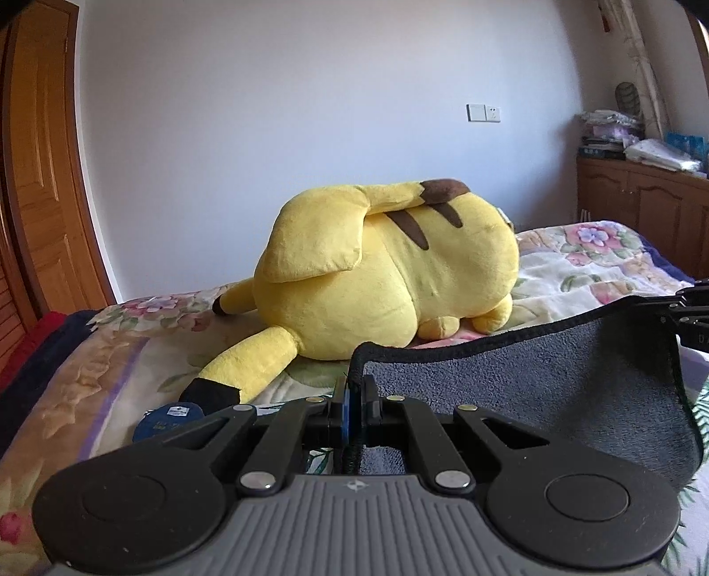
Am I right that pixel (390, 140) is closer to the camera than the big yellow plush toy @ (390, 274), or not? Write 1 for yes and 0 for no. 0
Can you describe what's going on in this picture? A large yellow plush toy is lying on a bed with floral bedding, in front of a plain pale wall. In the foreground, a black gripper holds up a dark grey cloth with a black edge. A wooden door is on the left, and a wooden cabinet with things piled on it is on the right.
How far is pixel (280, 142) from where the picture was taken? 4.1 feet
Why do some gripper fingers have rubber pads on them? Rubber adds friction, so the gripper can hold things without squeezing as hard.
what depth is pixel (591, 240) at 2.3 feet
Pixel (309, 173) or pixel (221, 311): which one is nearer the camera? pixel (221, 311)
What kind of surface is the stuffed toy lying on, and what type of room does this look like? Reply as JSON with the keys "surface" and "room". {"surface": "bed", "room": "bedroom"}
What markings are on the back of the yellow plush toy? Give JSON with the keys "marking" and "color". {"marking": "stripes", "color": "brown"}
